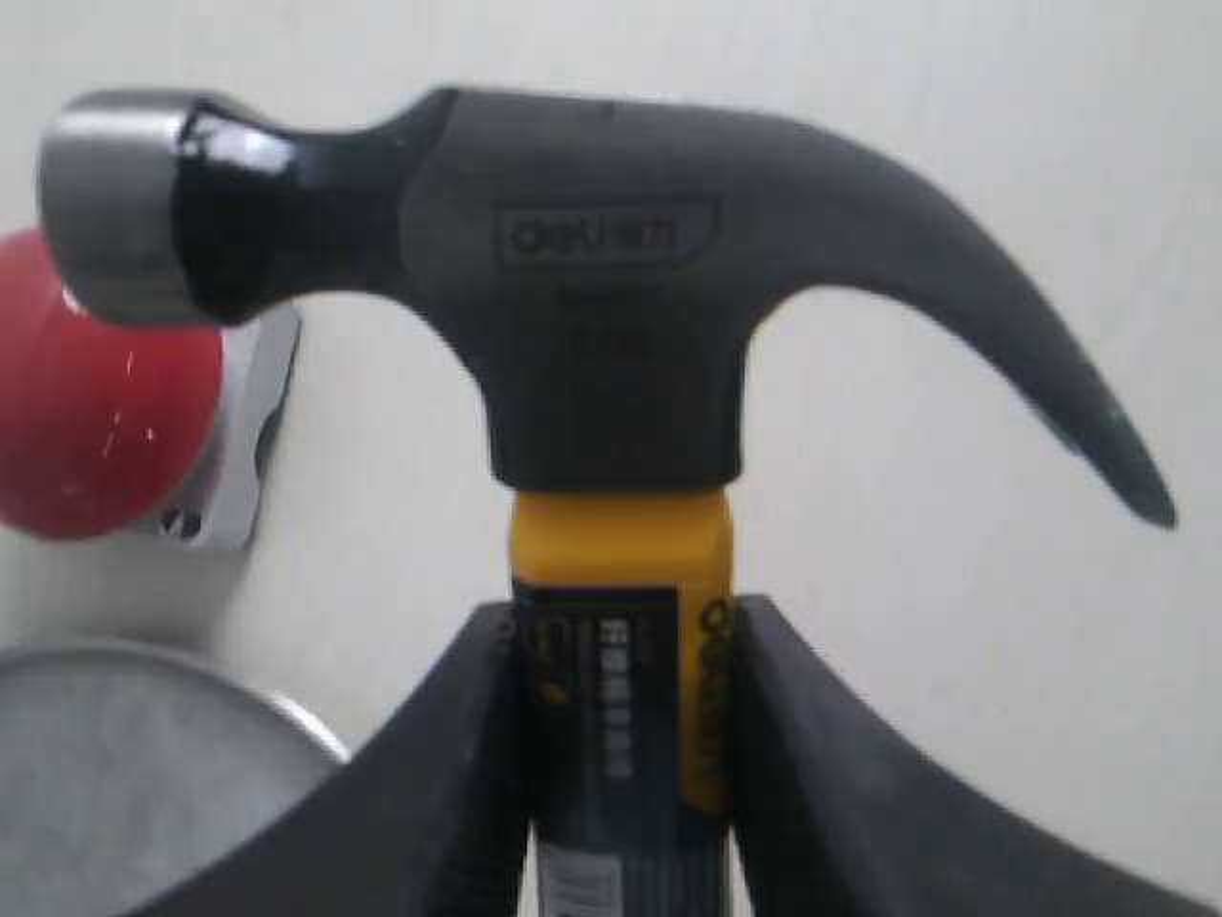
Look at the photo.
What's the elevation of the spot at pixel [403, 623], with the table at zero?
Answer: ~0.0 inches.
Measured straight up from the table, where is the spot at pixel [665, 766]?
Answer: ~6.8 inches.
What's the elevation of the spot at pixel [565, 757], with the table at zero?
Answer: ~6.9 inches.
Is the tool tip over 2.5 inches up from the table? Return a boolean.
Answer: True.
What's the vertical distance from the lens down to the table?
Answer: ~10.7 inches.
